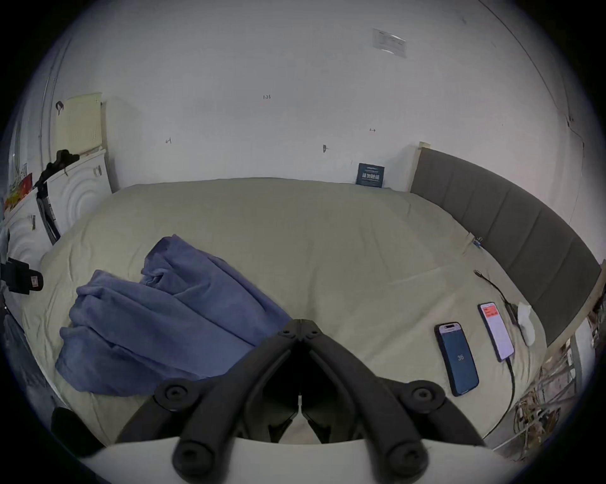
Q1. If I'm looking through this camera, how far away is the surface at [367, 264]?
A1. 39.3 centimetres

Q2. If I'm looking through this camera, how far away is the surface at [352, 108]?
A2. 79.9 centimetres

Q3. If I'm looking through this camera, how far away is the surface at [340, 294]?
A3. 32.4 centimetres

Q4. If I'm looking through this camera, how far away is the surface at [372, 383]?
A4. 4.8 centimetres

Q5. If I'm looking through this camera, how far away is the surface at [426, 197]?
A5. 82.1 centimetres

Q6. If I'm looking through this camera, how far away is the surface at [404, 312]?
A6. 28.9 centimetres

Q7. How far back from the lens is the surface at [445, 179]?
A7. 67.0 centimetres

